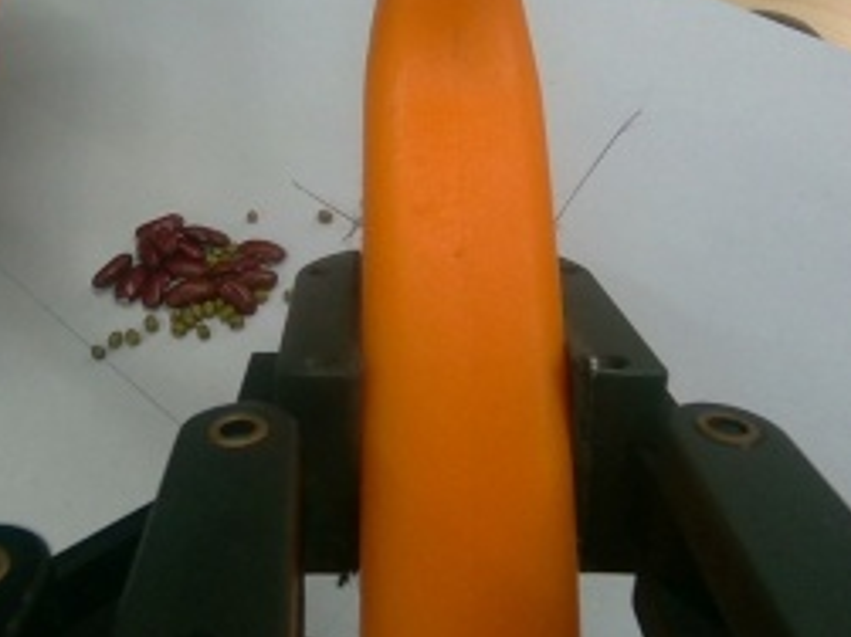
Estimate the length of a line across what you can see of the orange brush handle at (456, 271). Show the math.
Real size ≈ 2.3 cm
Edge pixels: (363, 274), (553, 269)
Size in pixels = √((553 − 363)² + (274 − 269)²) = 190 px
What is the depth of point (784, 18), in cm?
36.7
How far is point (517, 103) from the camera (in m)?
0.097
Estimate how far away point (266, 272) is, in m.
0.245
